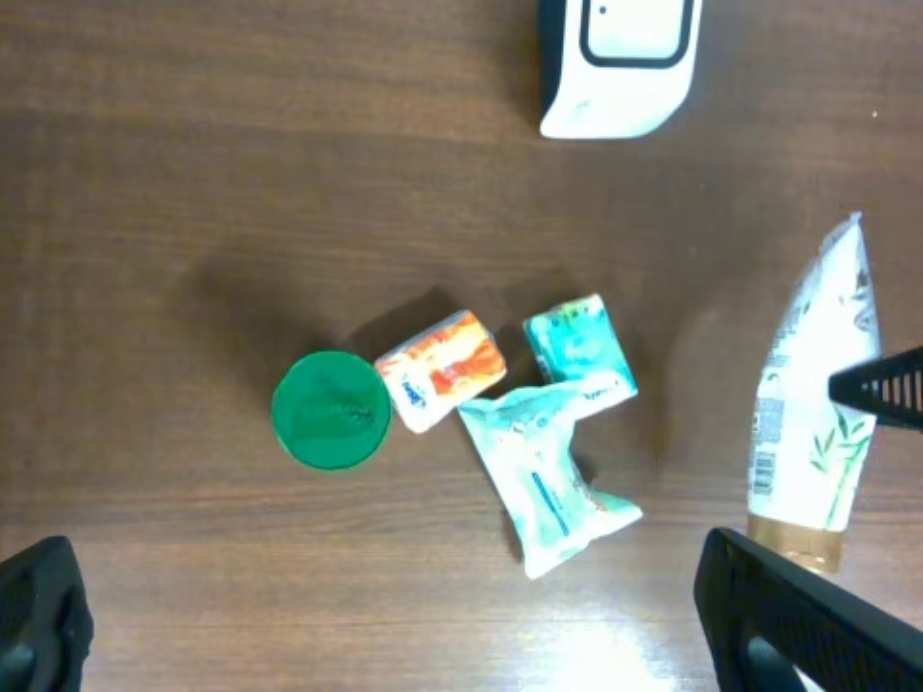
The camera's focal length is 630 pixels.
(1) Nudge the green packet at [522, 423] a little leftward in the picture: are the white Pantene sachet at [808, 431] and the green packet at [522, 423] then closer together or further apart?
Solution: further apart
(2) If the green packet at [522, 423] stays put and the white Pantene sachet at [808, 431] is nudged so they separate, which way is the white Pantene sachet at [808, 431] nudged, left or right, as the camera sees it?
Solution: right
